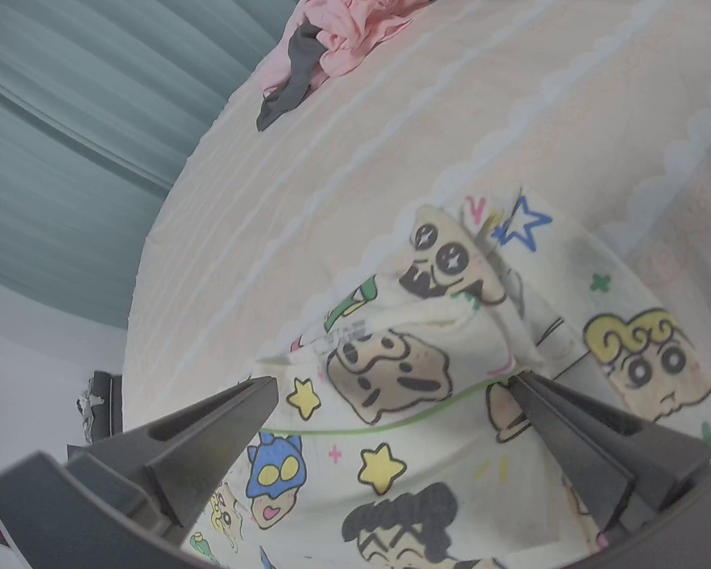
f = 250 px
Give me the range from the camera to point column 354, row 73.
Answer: approx. 22.9cm
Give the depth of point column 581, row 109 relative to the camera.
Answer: approx. 7.9cm
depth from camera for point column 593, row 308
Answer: approx. 6.9cm
